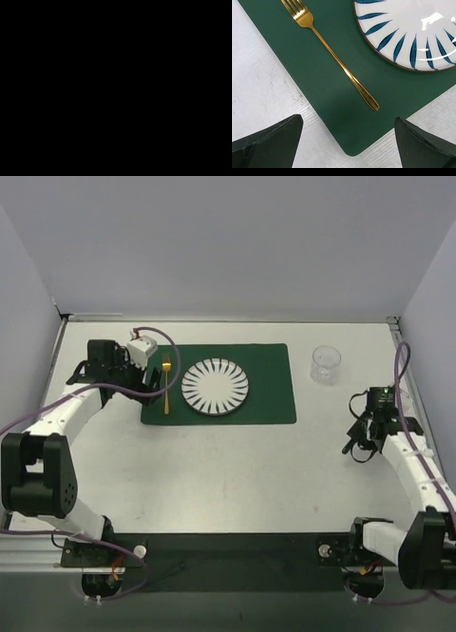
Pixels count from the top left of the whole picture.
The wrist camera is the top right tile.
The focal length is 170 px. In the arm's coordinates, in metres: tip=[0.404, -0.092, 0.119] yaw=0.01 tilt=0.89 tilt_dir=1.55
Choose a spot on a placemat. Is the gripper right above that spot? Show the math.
Placemat: pixel (398, 89)
Spot straight below the gripper: (349, 112)
Error right in the picture: about 0.072 m
Error up in the picture: about 0.032 m
Picture right, in the arm's axes = (cos(yaw), sin(yaw)) = (cos(0.01), sin(0.01)) = (1.000, 0.010)
Picture up, in the arm's axes = (-sin(yaw), cos(yaw)) = (-0.010, 1.000)
Move = error right * picture right + error up * picture up = 0.072 * (1.000, 0.010) + 0.032 * (-0.010, 1.000) = (0.072, 0.033) m
Target = tip + move = (0.404, -0.092) + (0.072, 0.033) = (0.476, -0.059) m
Distance to move = sqrt(0.072^2 + 0.033^2) = 0.079 m
Lined up (within 0.02 m)? 0.079 >= 0.02, so no
